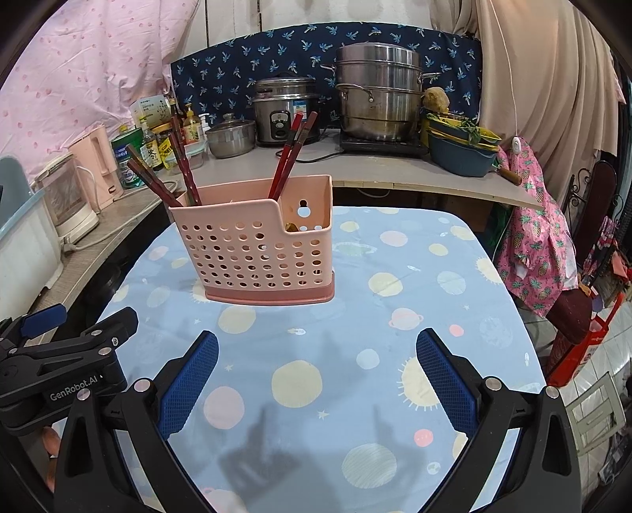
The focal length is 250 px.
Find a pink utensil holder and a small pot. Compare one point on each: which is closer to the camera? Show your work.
Pink utensil holder: pixel (244, 255), depth ≈ 26.5 cm
Small pot: pixel (229, 139), depth ≈ 71.2 cm
Compare the depths: 26.5 < 71.2
Answer: pink utensil holder
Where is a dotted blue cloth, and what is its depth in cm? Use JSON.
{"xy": [316, 412], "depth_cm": 20.4}
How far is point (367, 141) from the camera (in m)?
0.663
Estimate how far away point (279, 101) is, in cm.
66.5
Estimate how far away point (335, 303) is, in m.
0.305
